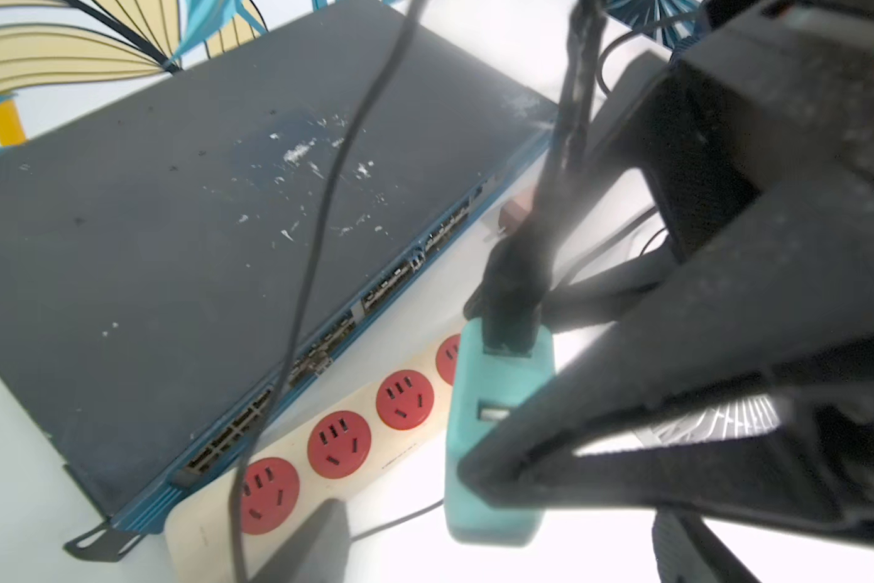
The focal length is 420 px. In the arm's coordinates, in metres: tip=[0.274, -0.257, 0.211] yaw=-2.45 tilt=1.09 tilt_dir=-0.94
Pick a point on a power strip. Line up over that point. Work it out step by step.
Power strip: pixel (326, 460)
Where the gripper would land: (499, 513)
Offset right in the image ≈ -0.082 m
Offset up in the image ≈ 0.046 m
Image right, in the arm's axes = (cos(yaw), sin(yaw)) = (cos(-2.45), sin(-2.45)) = (-0.770, -0.638)
Image up, in the arm's axes = (-sin(yaw), cos(yaw)) = (0.638, -0.770)
Move = offset right · image right + offset up · image up = -0.082 · (-0.770, -0.638) + 0.046 · (0.638, -0.770) = (0.092, 0.017) m
Target = tip + move = (0.274, -0.257) + (0.092, 0.017) = (0.366, -0.240) m
Distance to move = √(0.092² + 0.017²) = 0.094 m
Lined up to begin with (within 0.02 m)? 0.094 ≥ 0.02, so no
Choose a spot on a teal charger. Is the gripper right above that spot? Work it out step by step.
Teal charger: pixel (497, 382)
Where the gripper would land: (499, 513)
Offset right in the image ≈ -0.002 m
Offset up in the image ≈ 0.025 m
Image right, in the arm's axes = (cos(yaw), sin(yaw)) = (cos(-2.45), sin(-2.45)) = (-0.770, -0.638)
Image up, in the arm's axes = (-sin(yaw), cos(yaw)) = (0.638, -0.770)
Move = offset right · image right + offset up · image up = -0.002 · (-0.770, -0.638) + 0.025 · (0.638, -0.770) = (0.017, -0.018) m
Target = tip + move = (0.274, -0.257) + (0.017, -0.018) = (0.291, -0.275) m
Distance to move = √(0.017² + (-0.018)²) = 0.025 m
Lined up (within 0.02 m)? 0.025 ≥ 0.02, so no
